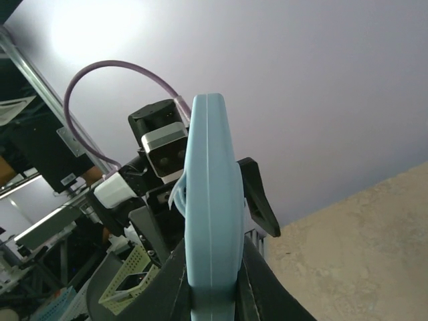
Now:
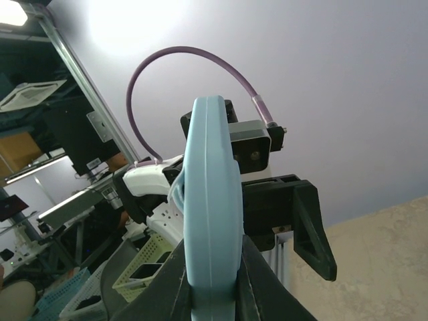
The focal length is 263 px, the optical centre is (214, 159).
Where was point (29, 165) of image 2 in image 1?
[3, 187]
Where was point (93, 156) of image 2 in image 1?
[67, 172]
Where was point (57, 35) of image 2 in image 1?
[18, 53]
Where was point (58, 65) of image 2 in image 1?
[25, 81]
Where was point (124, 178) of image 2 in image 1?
[94, 191]
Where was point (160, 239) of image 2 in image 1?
[143, 248]
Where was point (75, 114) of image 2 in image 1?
[44, 131]
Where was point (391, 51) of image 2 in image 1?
[342, 48]
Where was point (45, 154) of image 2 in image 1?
[19, 175]
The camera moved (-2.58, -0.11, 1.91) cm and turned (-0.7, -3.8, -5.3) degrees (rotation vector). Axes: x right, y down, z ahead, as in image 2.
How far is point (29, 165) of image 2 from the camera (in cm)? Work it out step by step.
In image 1: (3, 187)
Lens distortion: small
With the camera's turn undone = (3, 187) rotated by (0.7, 3.8, 5.3) degrees = (29, 165)
Shift in x = 29 − 29 = 0 px, too small to triangulate
Depth ≈ 370.4 cm
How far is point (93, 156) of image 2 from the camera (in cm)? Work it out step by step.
In image 1: (67, 172)
Lens distortion: small
With the camera's turn undone = (67, 172) rotated by (0.7, 3.8, 5.3) degrees = (89, 156)
Shift in x = 89 − 93 = -4 px, too small to triangulate
Depth ≈ 88.2 cm
